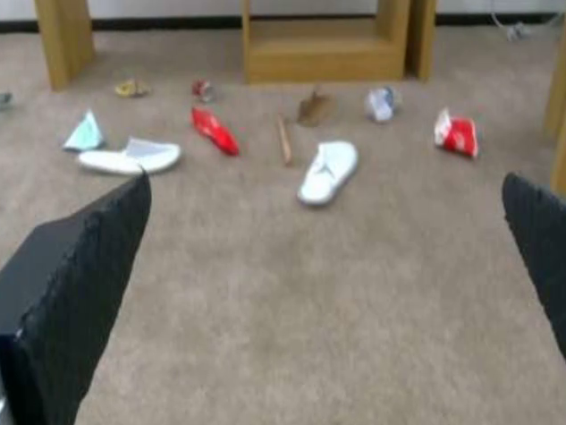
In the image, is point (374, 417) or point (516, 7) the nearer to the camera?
point (374, 417)

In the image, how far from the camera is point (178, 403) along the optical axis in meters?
0.641

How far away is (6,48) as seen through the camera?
1874 millimetres

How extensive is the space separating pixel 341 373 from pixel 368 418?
73 millimetres

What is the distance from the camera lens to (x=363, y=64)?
1526 mm

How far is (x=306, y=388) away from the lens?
2.157ft

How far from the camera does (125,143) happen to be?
1233 mm

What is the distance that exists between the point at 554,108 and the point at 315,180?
2.506 feet

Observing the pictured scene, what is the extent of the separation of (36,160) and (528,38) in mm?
2066

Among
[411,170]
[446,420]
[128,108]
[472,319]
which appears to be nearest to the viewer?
[446,420]

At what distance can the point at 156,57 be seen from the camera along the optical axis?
176.9cm

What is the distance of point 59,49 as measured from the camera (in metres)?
1.511

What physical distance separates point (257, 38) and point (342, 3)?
640 mm

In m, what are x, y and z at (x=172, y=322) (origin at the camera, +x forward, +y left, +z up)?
(0.756, 0.193, -0.143)

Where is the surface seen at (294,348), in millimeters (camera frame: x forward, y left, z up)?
(712, -20, -168)

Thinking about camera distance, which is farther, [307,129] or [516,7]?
[516,7]

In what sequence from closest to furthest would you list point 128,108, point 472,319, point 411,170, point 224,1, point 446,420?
1. point 446,420
2. point 472,319
3. point 411,170
4. point 128,108
5. point 224,1

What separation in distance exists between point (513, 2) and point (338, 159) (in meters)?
1.598

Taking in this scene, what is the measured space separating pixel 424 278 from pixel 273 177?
0.432 m

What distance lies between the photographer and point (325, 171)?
1058 mm

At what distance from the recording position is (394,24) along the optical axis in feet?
5.042

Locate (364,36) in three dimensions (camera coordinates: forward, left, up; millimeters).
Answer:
(1654, -321, 521)

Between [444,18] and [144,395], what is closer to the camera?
[144,395]
